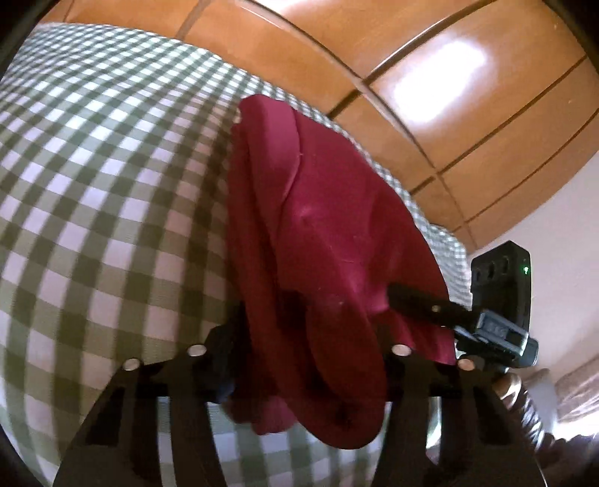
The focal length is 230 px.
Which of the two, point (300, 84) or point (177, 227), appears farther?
point (300, 84)

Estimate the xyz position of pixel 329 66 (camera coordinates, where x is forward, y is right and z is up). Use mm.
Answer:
(363, 61, 380)

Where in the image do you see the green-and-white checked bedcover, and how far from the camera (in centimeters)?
(112, 187), 9.8 centimeters

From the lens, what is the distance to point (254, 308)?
102 millimetres

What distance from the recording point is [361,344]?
8.1 cm

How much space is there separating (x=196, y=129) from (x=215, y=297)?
6.10 inches

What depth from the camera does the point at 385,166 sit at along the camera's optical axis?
59.6cm

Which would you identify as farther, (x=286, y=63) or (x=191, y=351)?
(x=286, y=63)

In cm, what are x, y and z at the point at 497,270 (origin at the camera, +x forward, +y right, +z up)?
(16.5, 19.7, -2.0)

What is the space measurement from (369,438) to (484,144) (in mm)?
833

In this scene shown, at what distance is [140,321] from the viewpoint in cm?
8.1

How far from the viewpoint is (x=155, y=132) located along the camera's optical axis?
0.139 metres

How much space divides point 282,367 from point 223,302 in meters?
0.048

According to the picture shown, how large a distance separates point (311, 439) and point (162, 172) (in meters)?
0.192

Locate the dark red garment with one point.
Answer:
[330,232]

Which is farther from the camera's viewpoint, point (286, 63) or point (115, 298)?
point (286, 63)

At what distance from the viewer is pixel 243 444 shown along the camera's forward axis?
79 mm

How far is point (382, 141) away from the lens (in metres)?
0.525

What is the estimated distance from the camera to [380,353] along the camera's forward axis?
3.02 inches
